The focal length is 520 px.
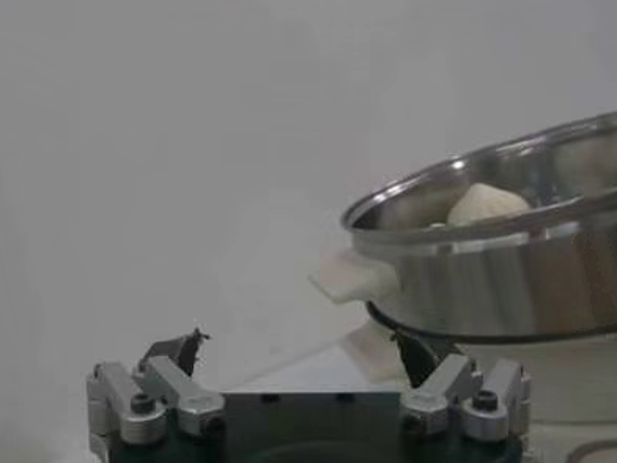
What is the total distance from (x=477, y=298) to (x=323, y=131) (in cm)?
42.5

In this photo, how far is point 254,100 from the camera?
2.147 ft

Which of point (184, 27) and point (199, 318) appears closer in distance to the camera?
point (184, 27)

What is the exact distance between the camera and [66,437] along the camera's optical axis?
670 millimetres

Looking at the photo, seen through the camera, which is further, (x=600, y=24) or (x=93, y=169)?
(x=600, y=24)

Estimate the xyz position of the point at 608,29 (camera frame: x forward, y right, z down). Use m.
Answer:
(0.746, 0.418, -0.283)

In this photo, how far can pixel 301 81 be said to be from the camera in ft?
2.181

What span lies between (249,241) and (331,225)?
113 mm

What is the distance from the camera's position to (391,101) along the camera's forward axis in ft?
2.281

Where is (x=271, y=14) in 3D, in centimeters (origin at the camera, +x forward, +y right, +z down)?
(64.3, -4.7, -27.2)

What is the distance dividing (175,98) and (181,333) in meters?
0.304

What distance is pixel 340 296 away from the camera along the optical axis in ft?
1.082

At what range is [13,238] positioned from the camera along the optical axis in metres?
0.614

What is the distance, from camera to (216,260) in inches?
26.64

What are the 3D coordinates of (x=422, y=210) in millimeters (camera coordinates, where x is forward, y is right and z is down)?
(496, 106, -20)

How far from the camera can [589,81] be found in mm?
751

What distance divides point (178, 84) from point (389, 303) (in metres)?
0.423

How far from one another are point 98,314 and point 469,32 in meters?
0.616

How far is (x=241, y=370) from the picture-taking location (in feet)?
2.334

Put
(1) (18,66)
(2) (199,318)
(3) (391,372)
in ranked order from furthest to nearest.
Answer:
(2) (199,318) → (1) (18,66) → (3) (391,372)

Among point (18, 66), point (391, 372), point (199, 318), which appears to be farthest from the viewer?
point (199, 318)

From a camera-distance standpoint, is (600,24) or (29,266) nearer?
(29,266)

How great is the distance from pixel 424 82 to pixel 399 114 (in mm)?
54
